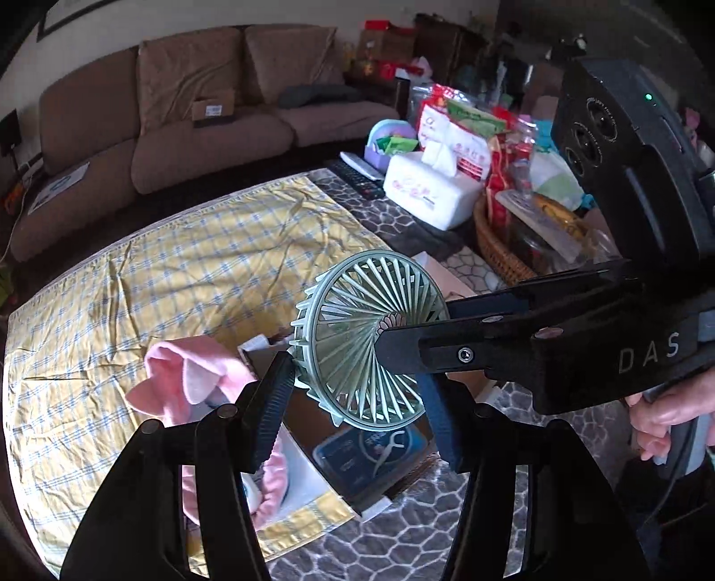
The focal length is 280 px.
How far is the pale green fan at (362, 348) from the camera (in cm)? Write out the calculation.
Actual size ≈ 7.5 cm
Edge pixels: (344, 419), (387, 251)
Apparent size = √((387 − 344)² + (419 − 251)²) = 173 px
Distance from the camera = focal length × actual size ÷ apparent size = 280 × 7.5 ÷ 173 = 12.1 cm
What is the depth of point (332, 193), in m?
0.534
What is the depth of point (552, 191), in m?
0.867
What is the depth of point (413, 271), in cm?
12.6
